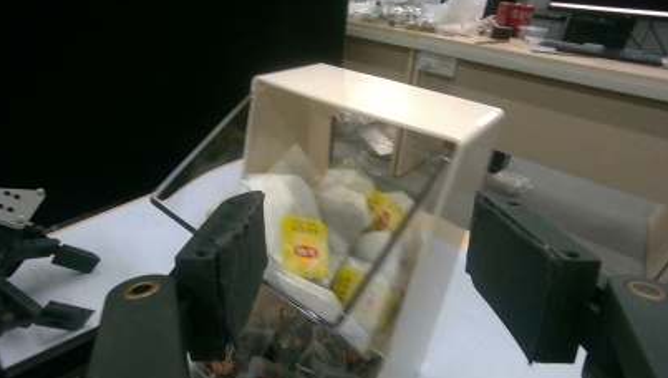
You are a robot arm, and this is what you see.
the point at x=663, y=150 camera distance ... 118cm
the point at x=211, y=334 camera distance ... 7cm
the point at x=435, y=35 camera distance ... 150cm
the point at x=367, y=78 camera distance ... 24cm
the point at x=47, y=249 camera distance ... 38cm
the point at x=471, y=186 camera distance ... 21cm
